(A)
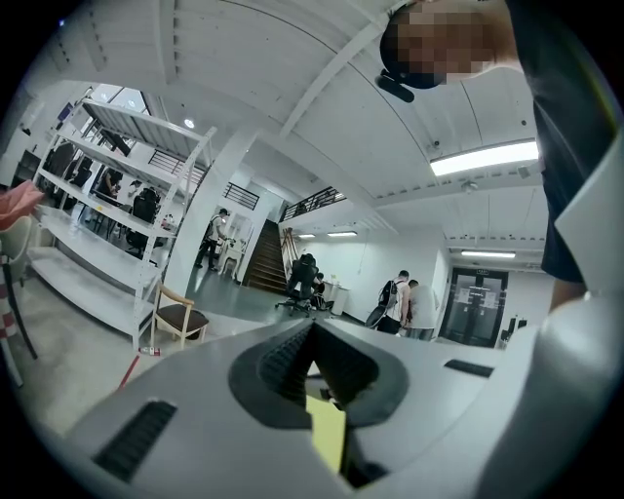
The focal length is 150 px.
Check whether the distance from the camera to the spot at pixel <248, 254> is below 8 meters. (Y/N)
Y

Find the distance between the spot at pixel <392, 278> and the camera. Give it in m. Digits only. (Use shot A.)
2.93

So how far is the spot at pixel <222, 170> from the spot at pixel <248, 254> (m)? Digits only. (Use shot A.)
2.24

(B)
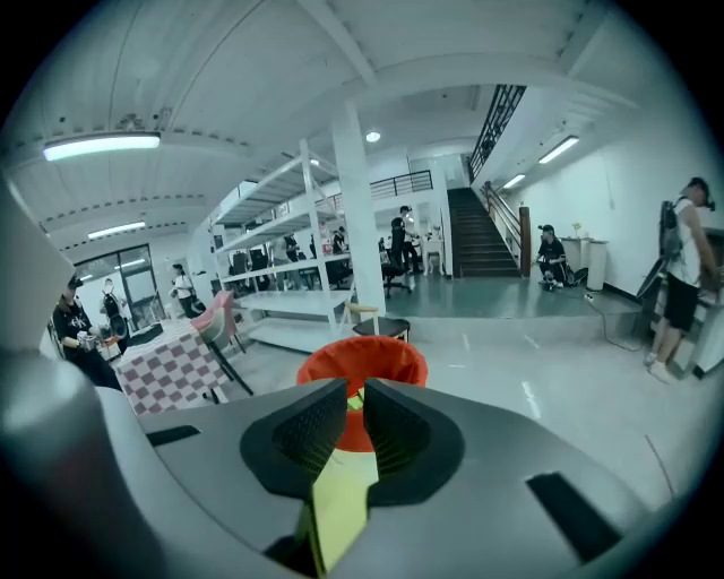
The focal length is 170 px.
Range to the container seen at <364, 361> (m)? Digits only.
0.30

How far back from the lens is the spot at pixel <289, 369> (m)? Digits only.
1.62

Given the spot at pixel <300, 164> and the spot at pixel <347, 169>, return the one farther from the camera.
spot at pixel <347, 169>

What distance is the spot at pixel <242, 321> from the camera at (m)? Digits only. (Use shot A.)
1.59

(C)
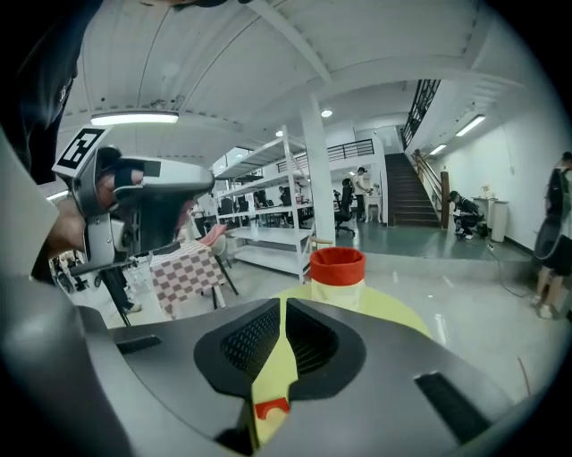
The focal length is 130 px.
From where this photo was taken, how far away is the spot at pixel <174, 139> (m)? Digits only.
2.01

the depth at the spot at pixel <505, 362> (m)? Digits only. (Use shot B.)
1.13

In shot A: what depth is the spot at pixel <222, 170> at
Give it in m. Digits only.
1.35

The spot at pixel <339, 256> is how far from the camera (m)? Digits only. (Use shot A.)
4.31

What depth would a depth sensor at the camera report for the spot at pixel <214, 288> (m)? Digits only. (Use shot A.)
2.18

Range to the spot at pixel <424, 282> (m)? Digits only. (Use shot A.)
2.40

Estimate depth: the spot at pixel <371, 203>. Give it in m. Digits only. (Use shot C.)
3.26

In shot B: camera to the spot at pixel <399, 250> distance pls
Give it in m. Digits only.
2.36

